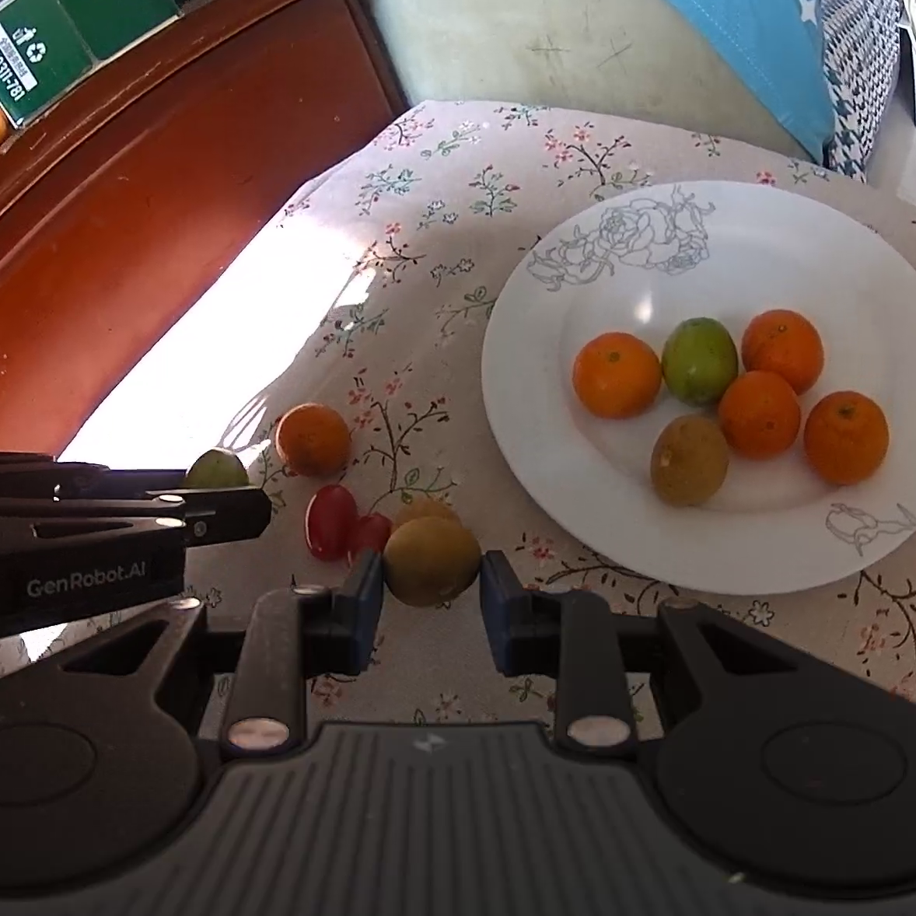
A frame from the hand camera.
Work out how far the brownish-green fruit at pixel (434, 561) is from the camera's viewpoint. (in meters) Approx. 0.137 m.
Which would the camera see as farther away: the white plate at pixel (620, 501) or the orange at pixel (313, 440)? The orange.
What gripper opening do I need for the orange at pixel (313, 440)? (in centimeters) Approx. 3.3 cm.
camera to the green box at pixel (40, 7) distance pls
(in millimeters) Approx. 195 mm.
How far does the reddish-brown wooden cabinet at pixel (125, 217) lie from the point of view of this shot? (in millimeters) Approx. 314 mm.
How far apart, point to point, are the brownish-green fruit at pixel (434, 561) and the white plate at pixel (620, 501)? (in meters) Approx. 0.083 m.
